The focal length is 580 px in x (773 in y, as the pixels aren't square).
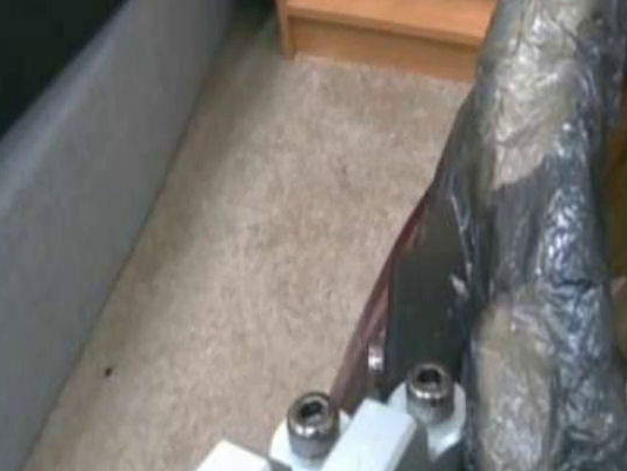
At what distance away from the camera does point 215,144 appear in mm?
763

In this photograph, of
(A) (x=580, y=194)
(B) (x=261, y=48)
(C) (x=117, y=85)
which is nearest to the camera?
(A) (x=580, y=194)

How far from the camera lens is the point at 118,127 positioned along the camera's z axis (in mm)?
615

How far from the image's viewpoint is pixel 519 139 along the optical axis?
0.327 ft

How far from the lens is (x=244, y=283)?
639 mm

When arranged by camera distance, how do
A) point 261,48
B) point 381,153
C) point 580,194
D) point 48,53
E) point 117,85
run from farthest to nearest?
point 261,48 > point 381,153 > point 117,85 > point 48,53 > point 580,194

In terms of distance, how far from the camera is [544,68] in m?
0.10

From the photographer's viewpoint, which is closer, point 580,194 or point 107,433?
point 580,194

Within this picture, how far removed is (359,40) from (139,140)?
0.31m

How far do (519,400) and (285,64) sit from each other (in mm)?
776

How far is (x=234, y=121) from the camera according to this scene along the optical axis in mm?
781

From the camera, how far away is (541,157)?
0.10 m

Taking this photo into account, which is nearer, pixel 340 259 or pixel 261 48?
pixel 340 259

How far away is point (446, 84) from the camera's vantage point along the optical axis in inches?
30.43

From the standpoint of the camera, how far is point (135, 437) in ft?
1.83

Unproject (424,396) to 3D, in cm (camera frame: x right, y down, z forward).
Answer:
(2.0, 2.2, 10.3)

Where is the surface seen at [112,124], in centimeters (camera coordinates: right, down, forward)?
(-19.4, -8.2, 60.4)

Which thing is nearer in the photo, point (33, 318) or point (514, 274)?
point (514, 274)

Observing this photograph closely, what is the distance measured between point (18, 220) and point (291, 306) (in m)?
0.25

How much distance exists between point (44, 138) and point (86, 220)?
90 millimetres

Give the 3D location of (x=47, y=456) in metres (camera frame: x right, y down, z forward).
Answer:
(-0.237, 0.150, 0.561)

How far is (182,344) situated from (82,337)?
9.8 cm

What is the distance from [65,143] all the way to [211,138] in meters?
0.25
